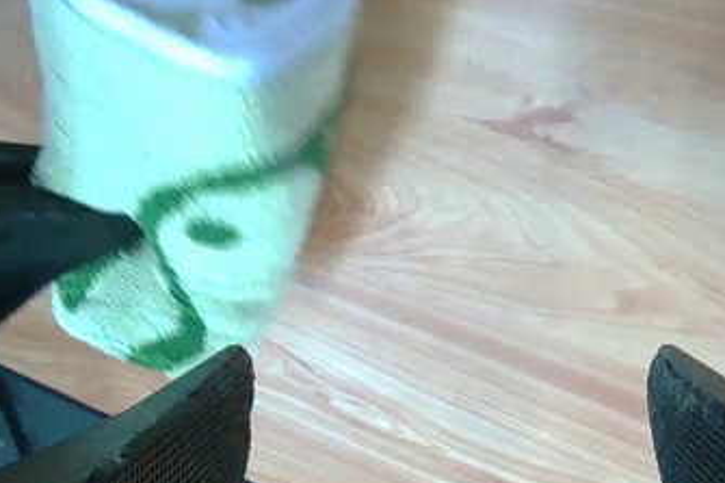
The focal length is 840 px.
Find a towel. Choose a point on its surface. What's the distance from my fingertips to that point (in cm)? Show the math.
Where the fingertips would meet: pixel (451, 367), depth ≈ 14.9 cm
Towel: pixel (195, 50), depth ≈ 15.0 cm
Forward = object depth − fingertip depth = 15.0 − 14.9 = 0.1 cm
Right of the fingertips ≈ -4.6 cm
Down from the fingertips ≈ -5.6 cm
Straight-line distance = √(forward² + right² + down²) = √(0.1² + (-4.6)² + (-5.6)²) = 7.2 cm
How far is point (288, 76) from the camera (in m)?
0.159
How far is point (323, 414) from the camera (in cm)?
30.3
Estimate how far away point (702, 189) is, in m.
0.187
